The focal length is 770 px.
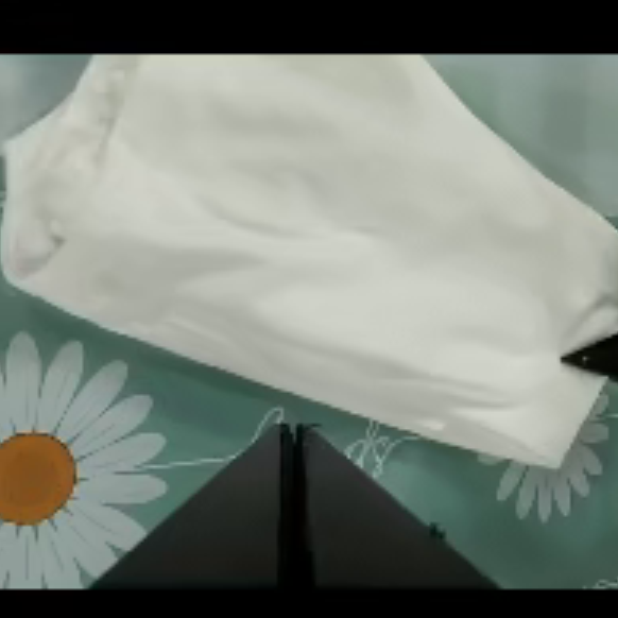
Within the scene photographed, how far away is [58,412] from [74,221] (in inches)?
3.13

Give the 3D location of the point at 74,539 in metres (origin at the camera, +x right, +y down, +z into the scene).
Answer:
(-0.098, 0.097, 0.317)

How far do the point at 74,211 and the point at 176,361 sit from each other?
0.079m

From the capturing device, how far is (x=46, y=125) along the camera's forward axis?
1.030 ft

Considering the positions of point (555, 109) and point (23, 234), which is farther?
point (555, 109)

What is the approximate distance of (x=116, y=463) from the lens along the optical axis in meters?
0.329

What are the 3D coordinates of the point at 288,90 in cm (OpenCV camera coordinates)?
(-1.0, -10.1, 35.8)

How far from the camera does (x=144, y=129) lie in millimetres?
332

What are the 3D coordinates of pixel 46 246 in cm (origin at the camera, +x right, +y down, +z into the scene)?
(-10.7, -2.5, 31.2)

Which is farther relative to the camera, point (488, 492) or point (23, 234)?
point (488, 492)

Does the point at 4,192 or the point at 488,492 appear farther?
the point at 488,492

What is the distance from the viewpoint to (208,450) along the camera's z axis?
35.2 cm

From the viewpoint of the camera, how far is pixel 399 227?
15.30 inches

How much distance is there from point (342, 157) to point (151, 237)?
0.104 metres

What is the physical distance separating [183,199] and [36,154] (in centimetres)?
6.3

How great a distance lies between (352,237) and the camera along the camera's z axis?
1.244ft

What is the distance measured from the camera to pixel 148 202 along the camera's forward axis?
1.079 feet

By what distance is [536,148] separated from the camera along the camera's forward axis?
0.464m

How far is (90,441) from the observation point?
0.323 meters

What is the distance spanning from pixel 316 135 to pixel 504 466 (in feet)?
0.742

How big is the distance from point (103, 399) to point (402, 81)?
21.5 centimetres
